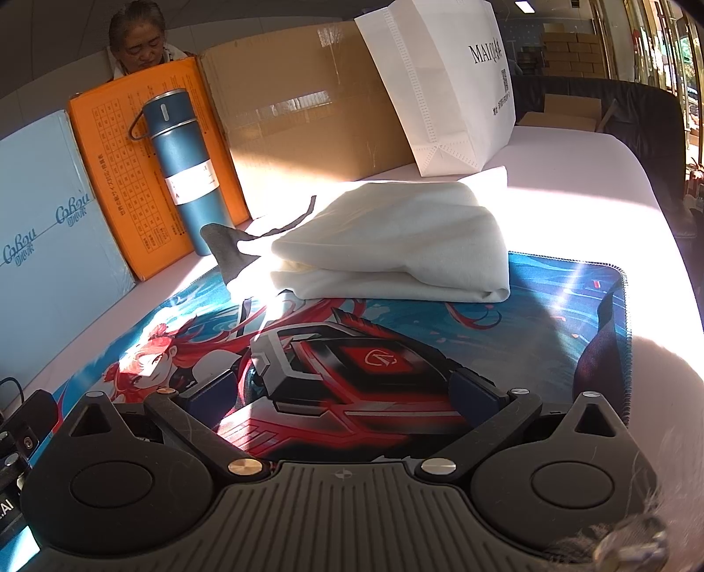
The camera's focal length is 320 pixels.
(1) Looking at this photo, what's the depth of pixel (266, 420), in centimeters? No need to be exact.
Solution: approx. 16 cm
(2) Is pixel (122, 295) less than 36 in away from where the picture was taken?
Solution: yes
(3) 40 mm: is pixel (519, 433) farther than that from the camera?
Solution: yes
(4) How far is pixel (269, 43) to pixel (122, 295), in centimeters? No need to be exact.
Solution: approx. 42 cm
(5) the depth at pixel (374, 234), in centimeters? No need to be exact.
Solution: approx. 24 cm
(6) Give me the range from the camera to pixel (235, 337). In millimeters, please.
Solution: approx. 236 mm
